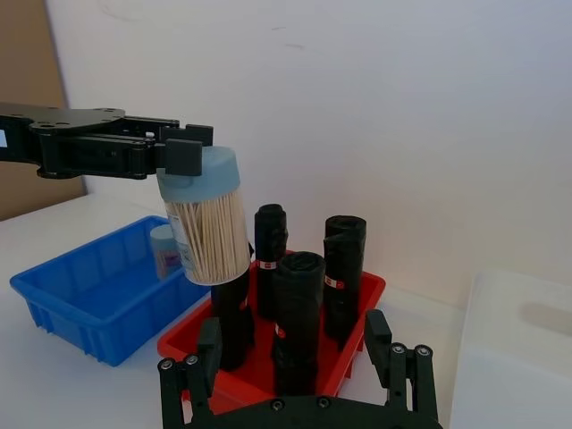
Which object has the greater depth, point (71,168) or point (294,238)?
That would be point (294,238).
depth from camera for point (335,171)
Somewhere near 54.8 cm.
How far is point (426,222) away from point (71,168)?
Around 45.8 cm.
What is the depth value of point (442,220)?
It's 49.4 cm away.
Which object lies further away from the lens, point (426,222) or point (79,64)?
Point (79,64) is farther.
is point (403,123) further away than 100 cm from cam
no
